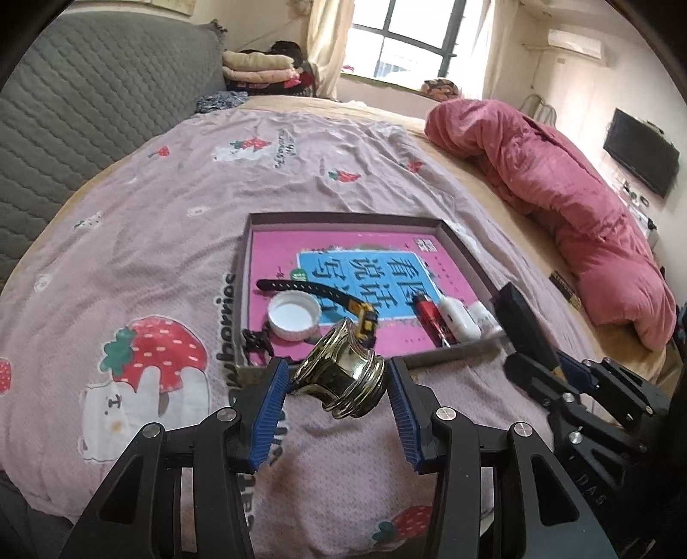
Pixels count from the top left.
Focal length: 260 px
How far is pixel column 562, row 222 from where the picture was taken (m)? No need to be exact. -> 0.53 m.
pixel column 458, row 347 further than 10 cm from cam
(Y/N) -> Y.
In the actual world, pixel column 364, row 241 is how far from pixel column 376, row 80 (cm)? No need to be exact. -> 286 cm.
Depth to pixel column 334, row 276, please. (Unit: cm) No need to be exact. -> 31 cm.
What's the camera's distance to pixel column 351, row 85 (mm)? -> 2158 mm.
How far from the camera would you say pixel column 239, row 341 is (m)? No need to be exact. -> 0.21 m.
